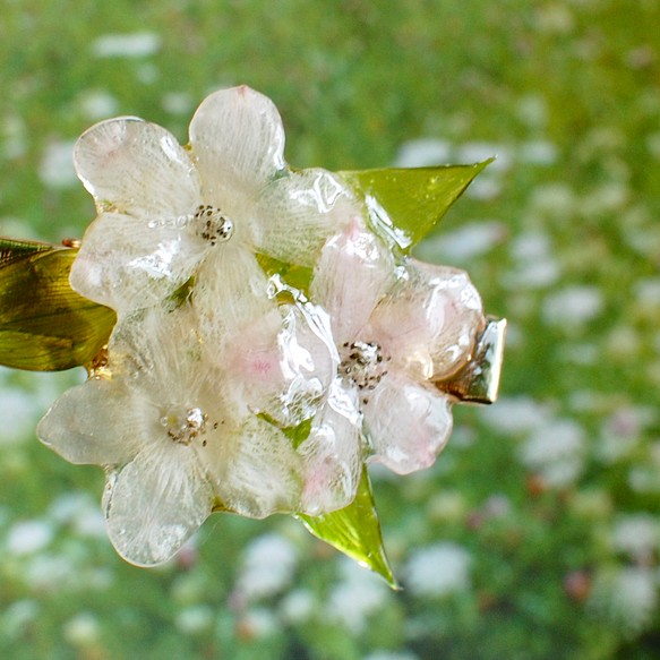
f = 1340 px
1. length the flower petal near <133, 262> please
approx. 1.3 cm
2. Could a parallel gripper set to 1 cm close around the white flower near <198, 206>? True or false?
false
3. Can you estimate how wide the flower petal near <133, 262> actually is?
approx. 0.9 cm
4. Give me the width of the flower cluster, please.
approx. 4.4 cm
